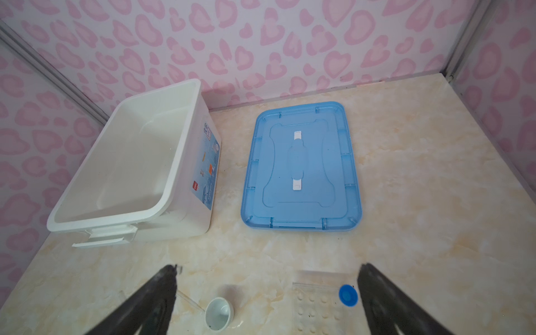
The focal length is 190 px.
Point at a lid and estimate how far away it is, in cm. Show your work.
Pixel: (300, 187)
Edges: (248, 166), (354, 166)
Span in the image = 354 - 248 = 106 px
Real span: about 25.0 cm
Depth = focal length * real span / span in the image = 190 * 25.0 / 106 = 44.8 cm
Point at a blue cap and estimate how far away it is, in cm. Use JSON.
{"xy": [347, 292], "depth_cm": 17.5}
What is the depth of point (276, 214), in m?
0.40
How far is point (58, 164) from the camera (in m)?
0.64
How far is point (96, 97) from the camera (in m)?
0.70
